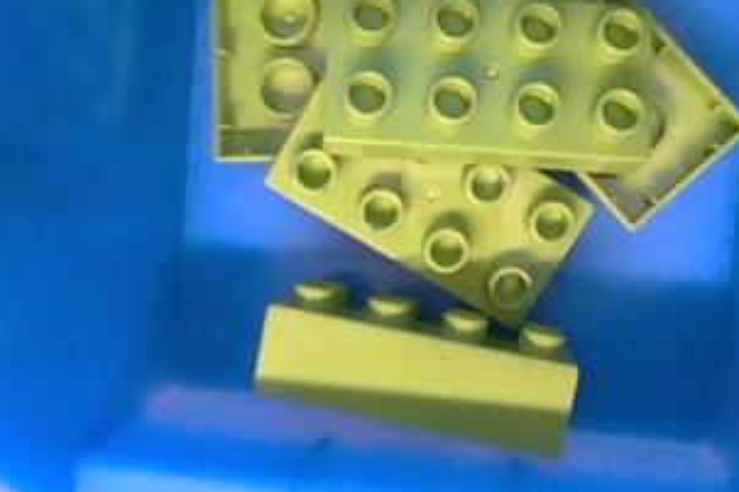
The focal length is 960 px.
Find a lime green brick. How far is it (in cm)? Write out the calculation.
Position in the image: (449, 380)
Edges: (262, 332), (574, 397)
Size in the image = sqrt((574 - 262)^2 + (397 - 332)^2) = 319 px
True size ≈ 6.4 cm
Depth = focal length * true size / size in the image = 960 * 6.4 / 319 = 19.3 cm
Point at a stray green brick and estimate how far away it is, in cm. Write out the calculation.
Position in the image: (485, 233)
Edges: (301, 120), (557, 268)
Size in the image = sqrt((557 - 301)^2 + (268 - 120)^2) = 296 px
True size ≈ 6.3 cm
Depth = focal length * true size / size in the image = 960 * 6.3 / 296 = 20.4 cm
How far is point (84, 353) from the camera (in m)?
0.189
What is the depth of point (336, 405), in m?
0.197
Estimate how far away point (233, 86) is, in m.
0.217
